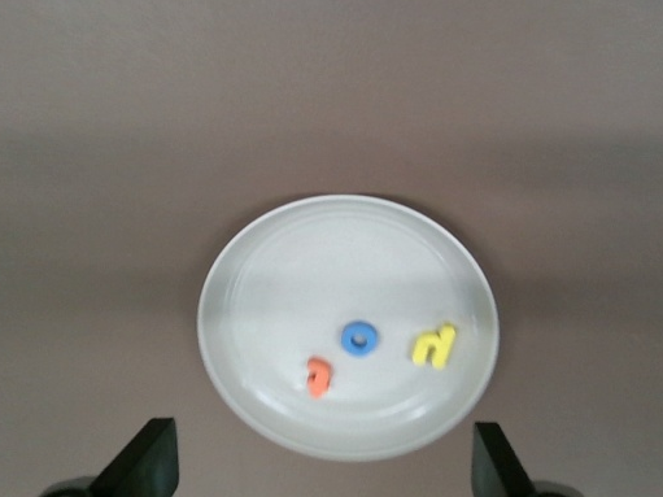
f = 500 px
I'd like the distance from the camera to the spot at pixel (500, 358). (Unit: centimeters) Tell me briefly. -> Close to 35.1 centimetres.
Which is closest to the camera between the spot at pixel (391, 201) and the spot at pixel (541, 405)? Answer in a sentence. -> Pretty sure it's the spot at pixel (391, 201).
What's the z-distance of the spot at pixel (61, 465) from the camera, in centimeters? Answer in a sentence. -> It's 43.1 centimetres away.
